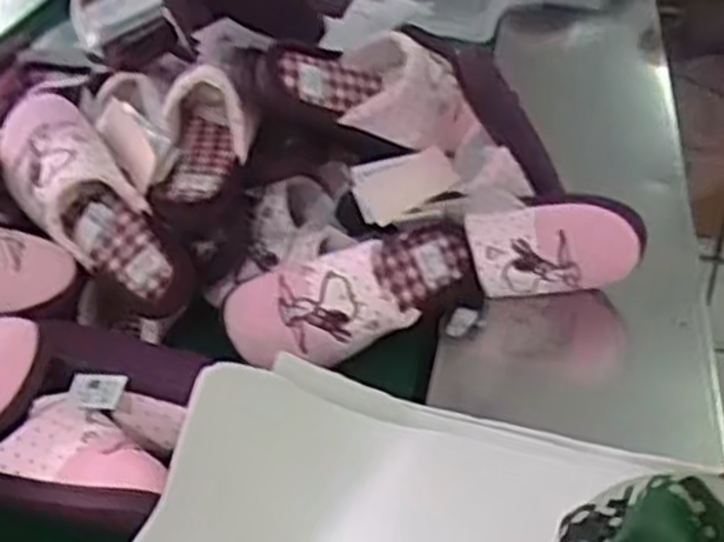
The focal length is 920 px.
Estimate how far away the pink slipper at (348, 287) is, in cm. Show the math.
Opposite edges: (227, 337), (473, 266)
True size across the line of sight: about 22.9 cm
Size in the image = sqrt((473 - 227)^2 + (337 - 266)^2) = 256 px
Depth = focal length * true size / size in the image = 920 * 22.9 / 256 = 82.3 cm
